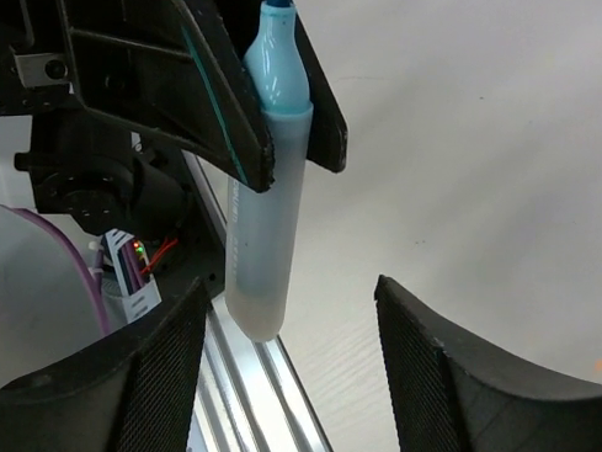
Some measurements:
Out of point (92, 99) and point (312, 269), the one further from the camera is point (312, 269).
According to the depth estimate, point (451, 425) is 0.075 meters from the camera.
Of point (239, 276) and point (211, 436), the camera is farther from point (211, 436).
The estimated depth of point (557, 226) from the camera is 0.294 meters.
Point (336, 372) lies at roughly 0.333 meters from the camera.
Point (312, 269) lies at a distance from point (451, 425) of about 0.292 meters.
